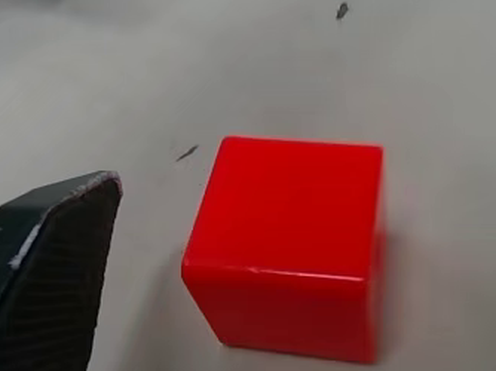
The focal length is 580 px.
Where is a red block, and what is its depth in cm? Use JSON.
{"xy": [288, 242], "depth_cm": 9.0}
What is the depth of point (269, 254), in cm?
8.9
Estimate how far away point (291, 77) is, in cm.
15.8
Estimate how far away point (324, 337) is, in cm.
9.7
